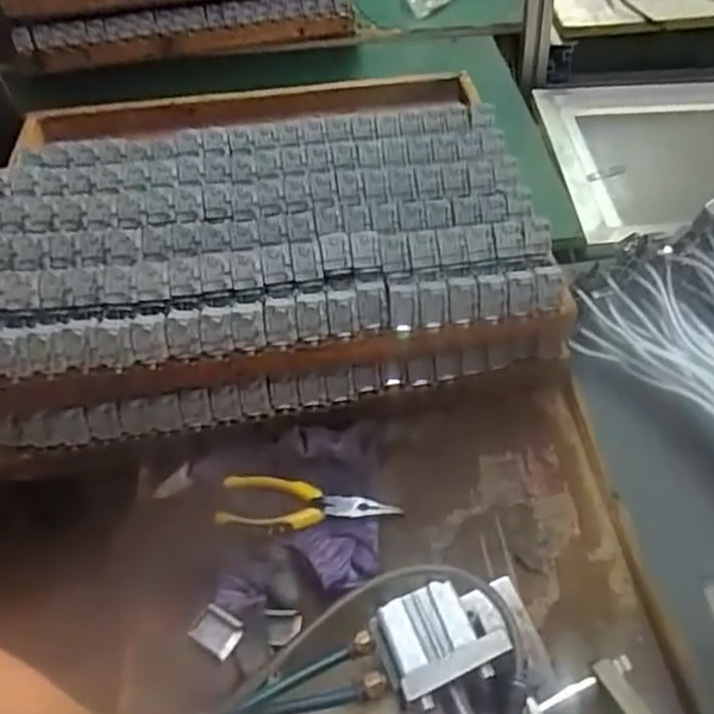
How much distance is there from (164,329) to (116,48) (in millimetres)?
704

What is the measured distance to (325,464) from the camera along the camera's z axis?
0.592 metres

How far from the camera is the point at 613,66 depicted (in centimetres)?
112.8

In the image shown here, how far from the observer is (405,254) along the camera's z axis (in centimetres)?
55.4

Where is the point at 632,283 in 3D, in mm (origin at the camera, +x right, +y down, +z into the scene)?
(272, -72, 643)

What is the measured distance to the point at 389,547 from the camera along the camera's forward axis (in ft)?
1.826

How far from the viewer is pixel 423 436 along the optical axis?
0.622 m

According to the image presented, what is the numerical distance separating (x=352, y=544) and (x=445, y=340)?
179 mm

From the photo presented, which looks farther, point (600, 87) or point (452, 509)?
point (600, 87)

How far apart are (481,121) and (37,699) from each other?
58.3 centimetres

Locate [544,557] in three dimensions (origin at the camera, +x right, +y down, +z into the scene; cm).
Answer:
(15.1, 16.1, 53.9)

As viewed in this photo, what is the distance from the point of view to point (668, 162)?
105.9 cm

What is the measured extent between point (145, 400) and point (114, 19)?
27.27 inches

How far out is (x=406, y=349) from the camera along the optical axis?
1.818 feet

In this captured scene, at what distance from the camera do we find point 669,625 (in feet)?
1.630

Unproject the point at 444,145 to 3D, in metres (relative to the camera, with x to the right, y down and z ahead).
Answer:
(0.087, -0.207, 0.657)

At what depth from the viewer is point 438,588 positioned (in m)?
0.444

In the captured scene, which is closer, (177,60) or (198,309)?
(198,309)

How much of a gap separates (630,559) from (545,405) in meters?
0.155

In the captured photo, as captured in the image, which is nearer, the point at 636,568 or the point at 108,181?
the point at 636,568

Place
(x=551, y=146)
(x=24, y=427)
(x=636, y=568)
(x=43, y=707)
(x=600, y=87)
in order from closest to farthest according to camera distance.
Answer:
(x=43, y=707) < (x=636, y=568) < (x=24, y=427) < (x=551, y=146) < (x=600, y=87)

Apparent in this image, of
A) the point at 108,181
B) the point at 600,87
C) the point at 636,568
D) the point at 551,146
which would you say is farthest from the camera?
the point at 600,87

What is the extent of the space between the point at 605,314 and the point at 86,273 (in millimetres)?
460
